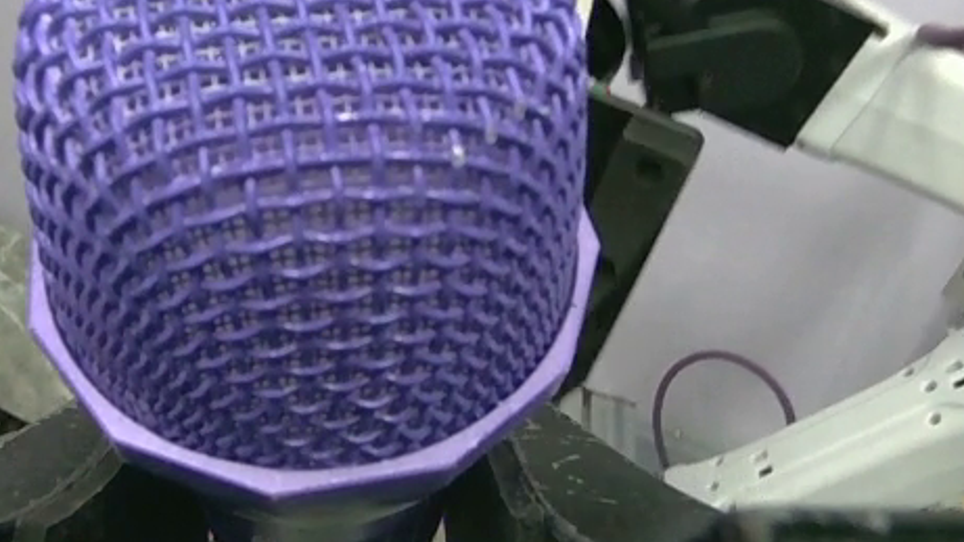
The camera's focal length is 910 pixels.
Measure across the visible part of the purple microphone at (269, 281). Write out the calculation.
Physical size ≈ 5.2 cm
Opposite edges: (30, 294), (592, 265)
Apparent size = sqrt((592 - 30)^2 + (294 - 265)^2) = 563 px
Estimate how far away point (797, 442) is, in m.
0.47
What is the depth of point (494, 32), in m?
0.07
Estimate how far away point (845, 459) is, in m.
0.44
